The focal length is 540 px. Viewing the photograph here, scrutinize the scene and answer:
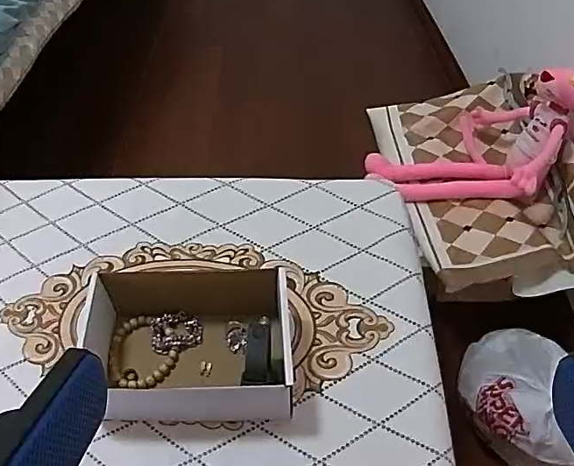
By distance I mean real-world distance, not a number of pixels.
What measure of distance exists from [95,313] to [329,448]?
0.237 metres

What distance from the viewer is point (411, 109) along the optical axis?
110.9cm

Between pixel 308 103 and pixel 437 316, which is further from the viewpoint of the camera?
pixel 308 103

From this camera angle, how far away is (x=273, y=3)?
6.539 ft

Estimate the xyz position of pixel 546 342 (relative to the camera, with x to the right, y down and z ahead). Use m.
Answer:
(0.439, 0.194, 0.837)

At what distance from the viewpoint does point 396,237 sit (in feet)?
1.962

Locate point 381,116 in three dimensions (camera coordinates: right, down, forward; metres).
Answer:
(0.199, -0.245, 1.113)

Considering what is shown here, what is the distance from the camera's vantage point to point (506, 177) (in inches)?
38.08

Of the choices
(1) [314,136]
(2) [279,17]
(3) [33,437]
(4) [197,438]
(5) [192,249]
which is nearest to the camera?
(3) [33,437]

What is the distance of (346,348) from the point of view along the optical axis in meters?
0.505

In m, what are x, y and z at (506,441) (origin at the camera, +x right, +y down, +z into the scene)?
(0.327, 0.322, 0.731)

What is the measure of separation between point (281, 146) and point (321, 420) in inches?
40.13

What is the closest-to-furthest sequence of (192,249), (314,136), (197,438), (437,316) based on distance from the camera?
1. (197,438)
2. (192,249)
3. (437,316)
4. (314,136)

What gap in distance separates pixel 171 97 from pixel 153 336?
117.4 cm

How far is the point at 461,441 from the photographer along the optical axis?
84.5 centimetres

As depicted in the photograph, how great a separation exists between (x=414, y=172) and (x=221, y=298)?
0.581m

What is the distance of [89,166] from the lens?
1.341 metres

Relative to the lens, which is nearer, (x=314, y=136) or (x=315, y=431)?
(x=315, y=431)

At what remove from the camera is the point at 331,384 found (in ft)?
1.577

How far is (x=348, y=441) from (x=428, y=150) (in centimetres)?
71.5

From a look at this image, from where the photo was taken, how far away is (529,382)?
755mm

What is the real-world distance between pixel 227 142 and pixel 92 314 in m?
1.000

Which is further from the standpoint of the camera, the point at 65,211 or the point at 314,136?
the point at 314,136
